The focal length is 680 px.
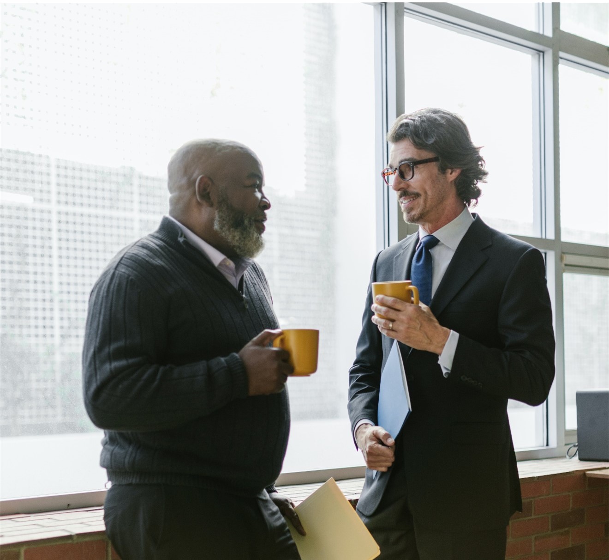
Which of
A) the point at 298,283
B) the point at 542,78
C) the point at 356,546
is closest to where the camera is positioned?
the point at 356,546

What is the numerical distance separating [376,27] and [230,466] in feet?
7.79

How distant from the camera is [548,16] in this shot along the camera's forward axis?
3.86 metres

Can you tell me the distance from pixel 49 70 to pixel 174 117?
0.45m

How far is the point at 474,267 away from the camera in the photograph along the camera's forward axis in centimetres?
183

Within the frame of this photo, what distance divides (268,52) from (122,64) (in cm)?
65

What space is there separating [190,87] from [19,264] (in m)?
0.91

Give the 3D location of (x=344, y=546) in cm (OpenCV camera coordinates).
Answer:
(9, 62, 159)

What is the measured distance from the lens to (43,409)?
2156 millimetres

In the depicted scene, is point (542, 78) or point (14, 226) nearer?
point (14, 226)

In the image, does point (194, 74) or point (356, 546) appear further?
point (194, 74)

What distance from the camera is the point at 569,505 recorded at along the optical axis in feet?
10.5

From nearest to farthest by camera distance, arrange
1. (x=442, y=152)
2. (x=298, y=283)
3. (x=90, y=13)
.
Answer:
(x=442, y=152) → (x=90, y=13) → (x=298, y=283)

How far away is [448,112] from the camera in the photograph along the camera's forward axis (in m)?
2.01

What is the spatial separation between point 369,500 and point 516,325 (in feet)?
2.02

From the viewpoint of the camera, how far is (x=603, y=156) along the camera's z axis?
416 cm

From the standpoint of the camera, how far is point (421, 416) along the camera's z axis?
1792mm

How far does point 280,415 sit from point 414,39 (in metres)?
2.37

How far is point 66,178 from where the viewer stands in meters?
2.23

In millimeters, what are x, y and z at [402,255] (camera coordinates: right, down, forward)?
(292, -72, 2025)

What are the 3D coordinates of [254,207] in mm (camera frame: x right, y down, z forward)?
(-112, -164, 1540)

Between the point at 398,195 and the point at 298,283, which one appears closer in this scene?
the point at 398,195

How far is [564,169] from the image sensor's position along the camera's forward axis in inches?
156
